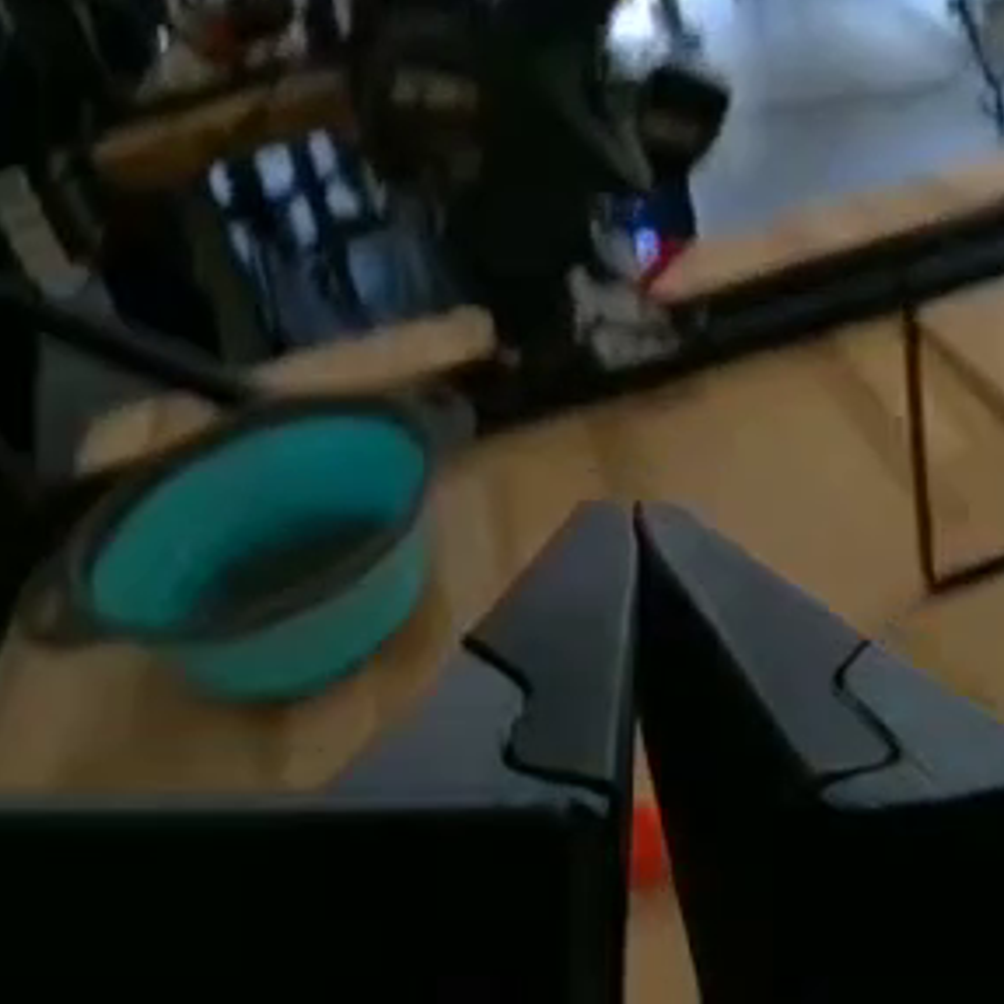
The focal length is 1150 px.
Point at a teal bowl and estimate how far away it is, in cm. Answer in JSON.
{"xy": [250, 564], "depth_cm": 66.5}
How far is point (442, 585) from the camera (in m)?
0.617
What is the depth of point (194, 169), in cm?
166.7
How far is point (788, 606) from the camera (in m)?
0.081
